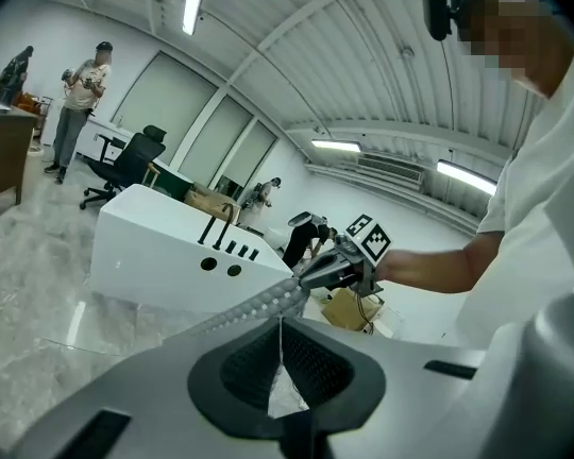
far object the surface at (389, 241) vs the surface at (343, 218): surface at (343, 218)
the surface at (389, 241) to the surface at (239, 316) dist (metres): 0.32
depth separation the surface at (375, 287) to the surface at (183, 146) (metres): 2.53
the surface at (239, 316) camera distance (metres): 0.28
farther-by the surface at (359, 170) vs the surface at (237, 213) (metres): 0.63
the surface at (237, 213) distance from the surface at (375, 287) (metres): 2.54
